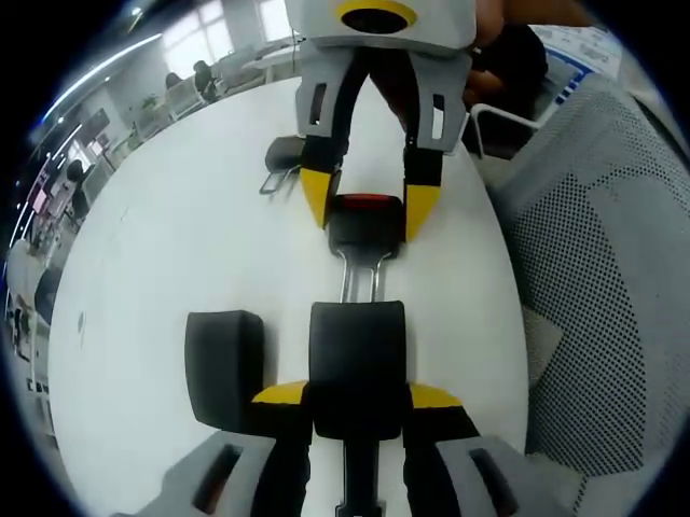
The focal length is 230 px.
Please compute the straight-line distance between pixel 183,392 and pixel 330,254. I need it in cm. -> 16 centimetres.
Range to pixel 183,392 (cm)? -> 12 centimetres.
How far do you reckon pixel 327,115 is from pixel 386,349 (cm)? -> 14 centimetres.
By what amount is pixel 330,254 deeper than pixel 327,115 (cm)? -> 5 centimetres.
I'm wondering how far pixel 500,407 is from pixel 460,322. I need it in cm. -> 7 centimetres.
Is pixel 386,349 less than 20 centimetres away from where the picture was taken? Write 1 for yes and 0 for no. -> 1
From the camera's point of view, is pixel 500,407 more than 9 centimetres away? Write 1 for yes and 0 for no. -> 1
